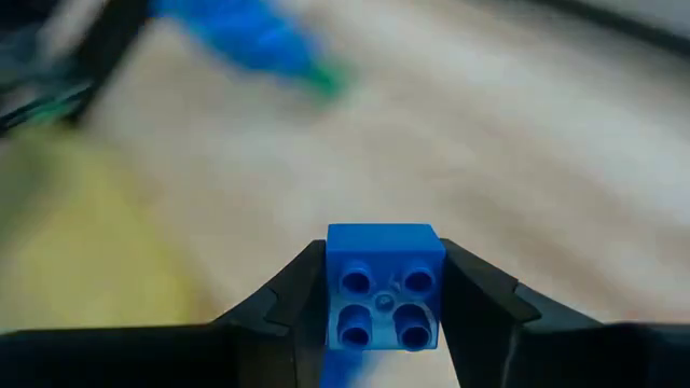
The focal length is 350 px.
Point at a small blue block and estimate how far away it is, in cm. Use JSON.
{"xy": [385, 285], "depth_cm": 9.0}
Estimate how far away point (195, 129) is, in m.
0.35
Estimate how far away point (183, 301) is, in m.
0.31
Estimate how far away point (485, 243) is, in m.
0.23
